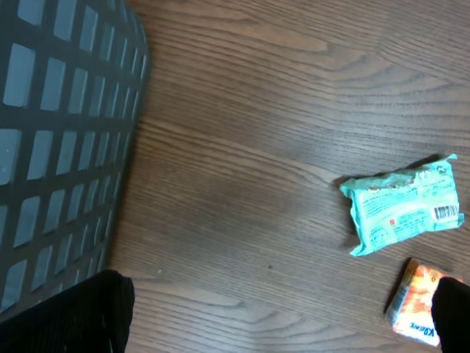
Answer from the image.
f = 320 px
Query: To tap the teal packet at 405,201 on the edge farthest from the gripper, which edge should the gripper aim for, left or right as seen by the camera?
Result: Right
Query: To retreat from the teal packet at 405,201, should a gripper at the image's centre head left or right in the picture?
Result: Left
